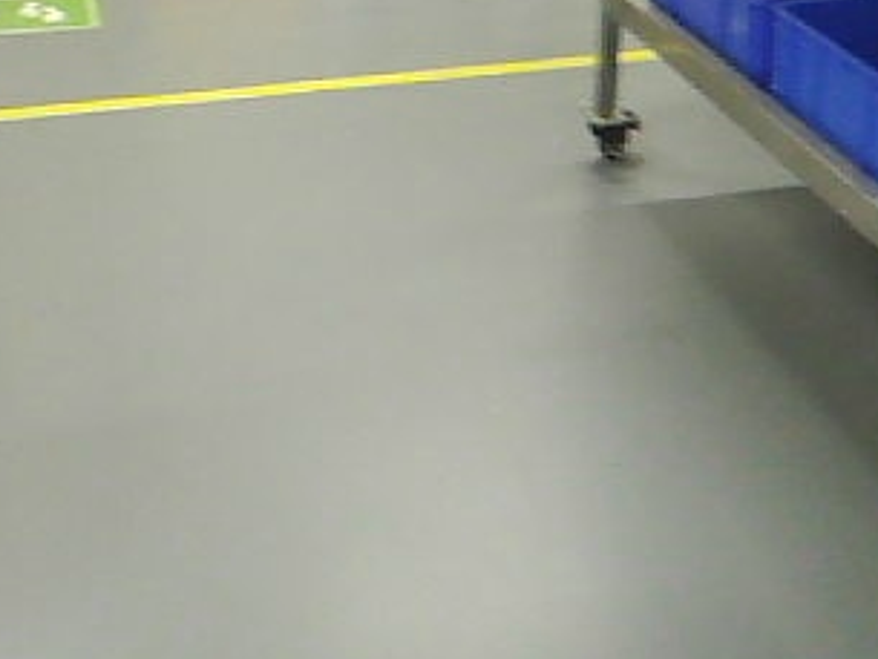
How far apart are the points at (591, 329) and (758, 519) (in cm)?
45.0
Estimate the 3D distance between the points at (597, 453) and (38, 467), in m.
0.813
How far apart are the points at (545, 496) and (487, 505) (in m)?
0.081
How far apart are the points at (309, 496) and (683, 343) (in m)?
0.654
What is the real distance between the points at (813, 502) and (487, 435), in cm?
47.3
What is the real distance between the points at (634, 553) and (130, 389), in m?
0.810
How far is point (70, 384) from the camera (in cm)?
225.4
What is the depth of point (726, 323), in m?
2.354
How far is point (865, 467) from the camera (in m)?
2.072
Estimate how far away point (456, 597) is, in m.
1.829
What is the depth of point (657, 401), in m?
2.139
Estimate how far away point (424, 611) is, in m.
1.862
